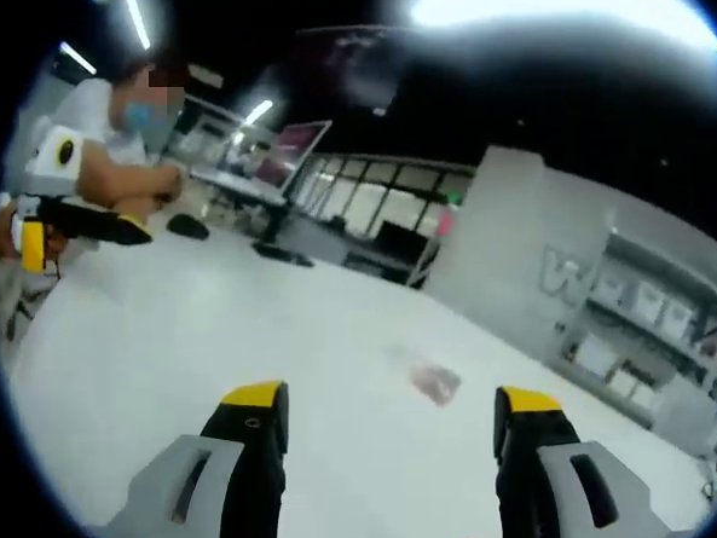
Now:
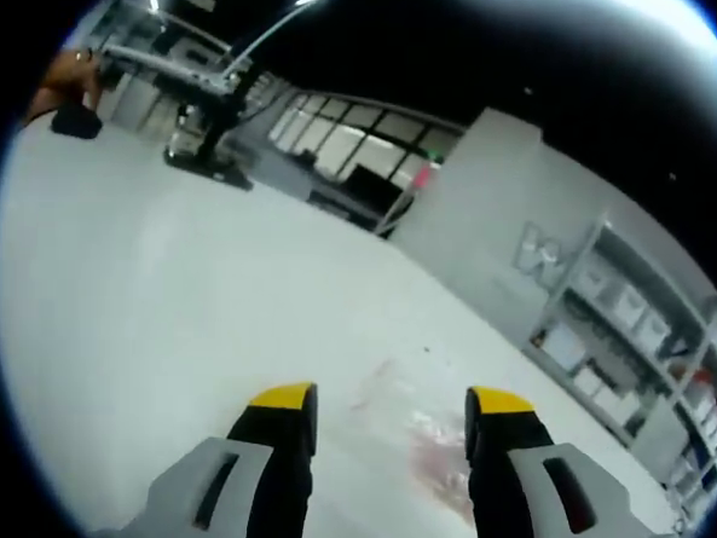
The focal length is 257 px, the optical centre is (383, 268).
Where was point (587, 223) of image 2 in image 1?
[598, 233]
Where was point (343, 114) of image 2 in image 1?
[363, 172]
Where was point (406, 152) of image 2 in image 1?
[427, 201]
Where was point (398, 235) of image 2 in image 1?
[429, 282]
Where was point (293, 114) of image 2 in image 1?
[315, 179]
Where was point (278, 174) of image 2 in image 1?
[315, 243]
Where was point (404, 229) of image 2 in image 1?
[434, 275]
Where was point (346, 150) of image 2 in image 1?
[371, 208]
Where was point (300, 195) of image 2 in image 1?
[336, 259]
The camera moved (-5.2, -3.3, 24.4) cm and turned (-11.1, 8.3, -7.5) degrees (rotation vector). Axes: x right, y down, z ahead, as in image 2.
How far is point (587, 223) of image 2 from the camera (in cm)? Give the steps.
Same point in image 1: (598, 233)
Lens distortion: too large to triangulate
Estimated depth: about 247.2 cm
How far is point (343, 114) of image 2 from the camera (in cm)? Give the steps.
Same point in image 1: (363, 172)
Lens distortion: too large to triangulate
Estimated depth: about 451.5 cm
